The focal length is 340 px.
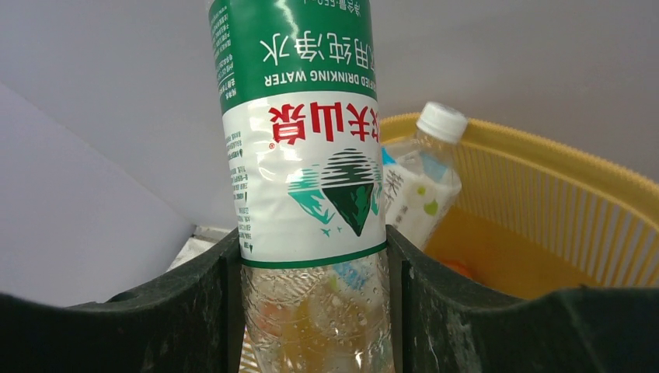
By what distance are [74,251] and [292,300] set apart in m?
0.772

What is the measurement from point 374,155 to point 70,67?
0.507 m

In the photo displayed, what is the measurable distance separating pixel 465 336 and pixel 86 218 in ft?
2.748

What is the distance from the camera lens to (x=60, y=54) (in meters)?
0.425

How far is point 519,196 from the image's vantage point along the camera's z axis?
0.228 meters

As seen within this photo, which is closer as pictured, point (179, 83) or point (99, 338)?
point (99, 338)

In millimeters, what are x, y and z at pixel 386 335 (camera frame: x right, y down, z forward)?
(20, 52, 120)

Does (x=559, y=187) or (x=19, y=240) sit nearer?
(x=559, y=187)

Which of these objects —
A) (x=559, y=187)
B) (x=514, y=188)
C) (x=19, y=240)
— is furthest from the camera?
(x=19, y=240)

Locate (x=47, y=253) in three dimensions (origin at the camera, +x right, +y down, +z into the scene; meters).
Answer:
(-0.552, 0.126, 0.644)

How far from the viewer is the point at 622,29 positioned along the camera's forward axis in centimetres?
17.2

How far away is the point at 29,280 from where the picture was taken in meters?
0.623

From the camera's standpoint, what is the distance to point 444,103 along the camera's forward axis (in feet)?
0.827

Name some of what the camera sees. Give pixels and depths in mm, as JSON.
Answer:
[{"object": "bottle", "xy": [307, 179], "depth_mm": 105}]

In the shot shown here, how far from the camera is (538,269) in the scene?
262mm

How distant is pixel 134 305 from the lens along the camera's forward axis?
0.065m

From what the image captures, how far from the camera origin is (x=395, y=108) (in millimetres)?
273

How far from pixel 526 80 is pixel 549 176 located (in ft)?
0.213
